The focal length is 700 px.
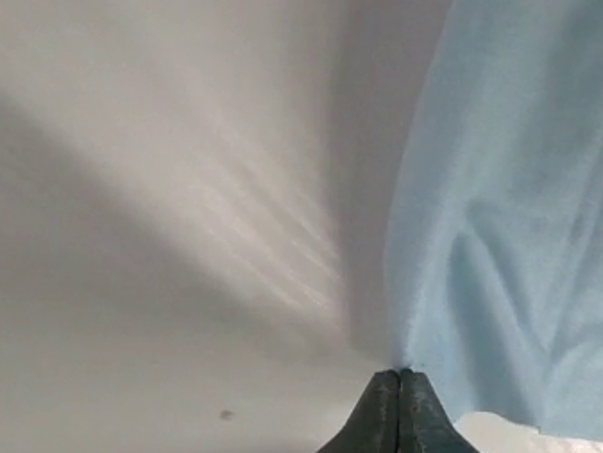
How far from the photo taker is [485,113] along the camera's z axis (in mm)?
152

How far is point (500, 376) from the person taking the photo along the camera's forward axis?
0.166 meters

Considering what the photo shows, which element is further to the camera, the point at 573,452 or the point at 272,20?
the point at 573,452

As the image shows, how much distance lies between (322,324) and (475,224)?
0.137 feet

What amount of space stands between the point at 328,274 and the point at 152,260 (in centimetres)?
3.8

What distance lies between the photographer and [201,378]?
0.162 meters

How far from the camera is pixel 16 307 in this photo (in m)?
0.156

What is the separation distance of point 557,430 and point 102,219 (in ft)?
0.396

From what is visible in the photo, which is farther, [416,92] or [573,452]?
[573,452]

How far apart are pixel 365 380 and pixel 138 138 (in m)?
0.073

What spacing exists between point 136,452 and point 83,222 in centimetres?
5.4

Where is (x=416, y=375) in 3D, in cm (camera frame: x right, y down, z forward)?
(2.3, 3.0, 13.9)

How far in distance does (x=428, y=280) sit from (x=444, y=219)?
15 mm

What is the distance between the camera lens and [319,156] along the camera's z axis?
0.501 feet

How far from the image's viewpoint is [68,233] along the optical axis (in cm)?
15.3

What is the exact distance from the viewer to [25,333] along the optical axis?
15.7 centimetres

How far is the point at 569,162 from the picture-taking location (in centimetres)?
15.5

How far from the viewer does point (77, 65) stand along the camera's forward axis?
146 mm

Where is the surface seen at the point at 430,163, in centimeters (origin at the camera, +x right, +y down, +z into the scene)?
(2.8, -1.4, 15.4)

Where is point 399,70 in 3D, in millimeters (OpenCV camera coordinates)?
(21, -33, 150)
